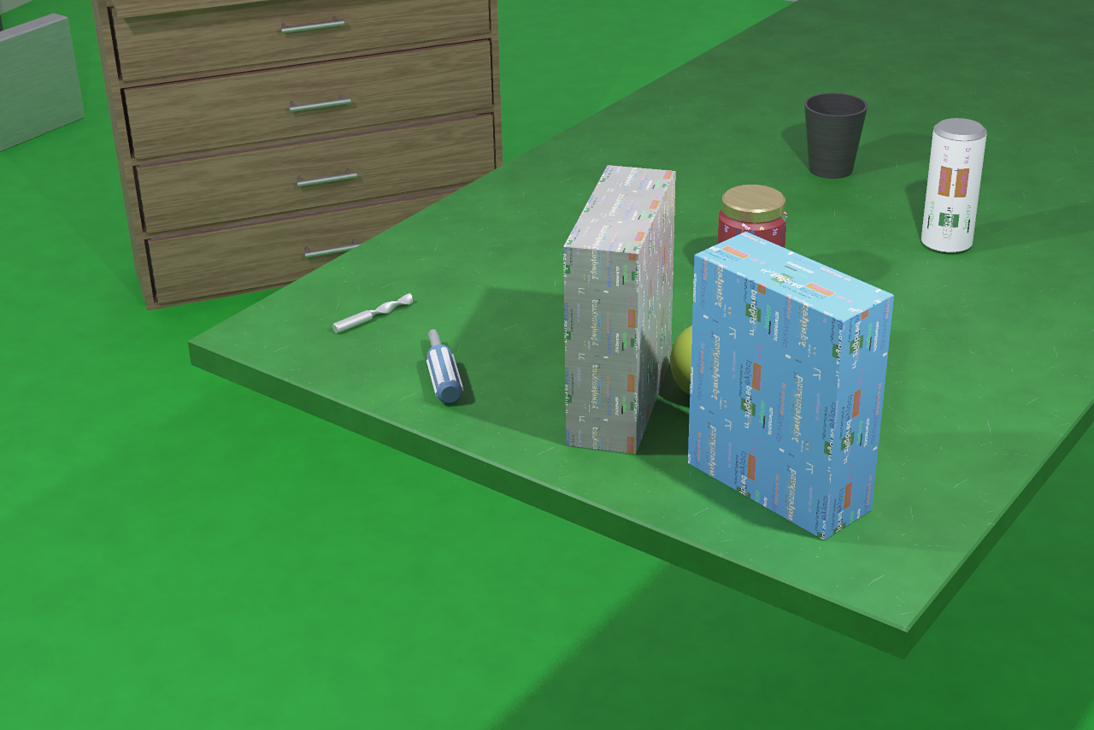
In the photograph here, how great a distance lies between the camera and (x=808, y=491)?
128.5 cm

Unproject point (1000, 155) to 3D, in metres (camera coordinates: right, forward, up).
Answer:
(0.535, 1.932, 0.248)

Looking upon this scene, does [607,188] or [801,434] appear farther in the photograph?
[607,188]

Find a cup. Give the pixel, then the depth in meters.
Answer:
(833, 132), 1.845 meters

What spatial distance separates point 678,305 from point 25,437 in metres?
1.534

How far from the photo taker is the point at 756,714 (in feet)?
7.083

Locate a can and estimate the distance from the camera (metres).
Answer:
[953,185], 1.671 metres

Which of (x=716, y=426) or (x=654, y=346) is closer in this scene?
(x=716, y=426)

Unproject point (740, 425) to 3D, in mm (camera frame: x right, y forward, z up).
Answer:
(156, 1319, -49)

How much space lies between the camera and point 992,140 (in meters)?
1.969

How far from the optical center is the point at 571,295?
1337mm

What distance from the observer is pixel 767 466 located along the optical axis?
131.2cm

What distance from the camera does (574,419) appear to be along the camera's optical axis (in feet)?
4.588

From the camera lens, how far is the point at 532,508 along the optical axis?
256.6 centimetres

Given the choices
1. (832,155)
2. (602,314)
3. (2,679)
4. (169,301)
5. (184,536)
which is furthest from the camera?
(169,301)

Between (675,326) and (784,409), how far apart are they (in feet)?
1.089

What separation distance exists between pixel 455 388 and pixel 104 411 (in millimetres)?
1529

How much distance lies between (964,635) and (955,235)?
2.615 ft

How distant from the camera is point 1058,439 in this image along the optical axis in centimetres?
141.1
